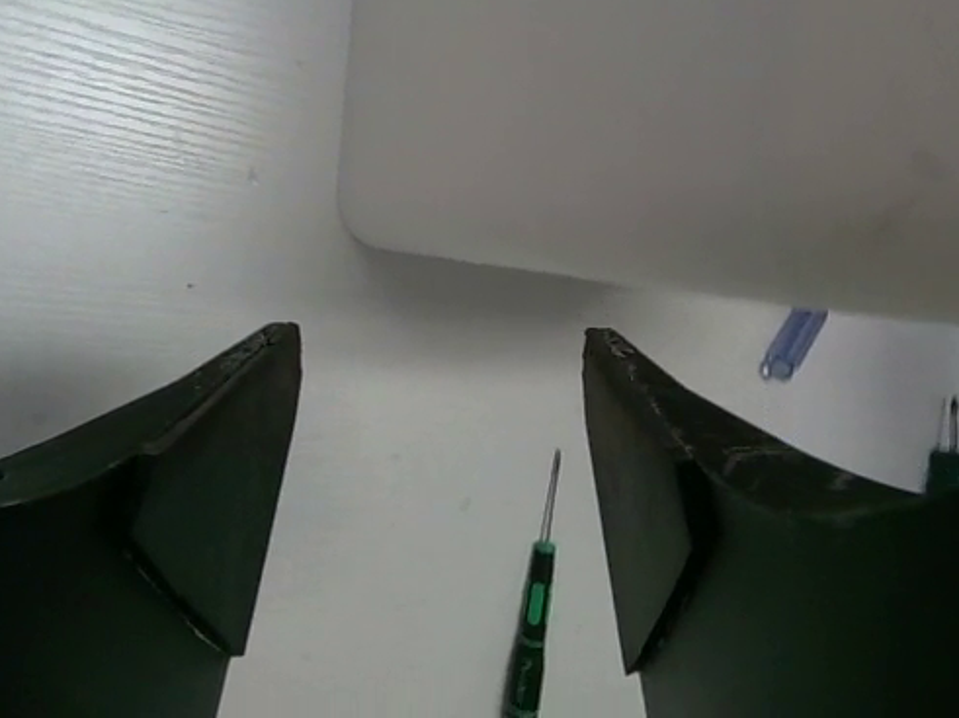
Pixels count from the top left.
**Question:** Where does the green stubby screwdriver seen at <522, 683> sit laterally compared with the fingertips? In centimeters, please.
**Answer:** Roughly 3.5 cm right for the green stubby screwdriver seen at <522, 683>.

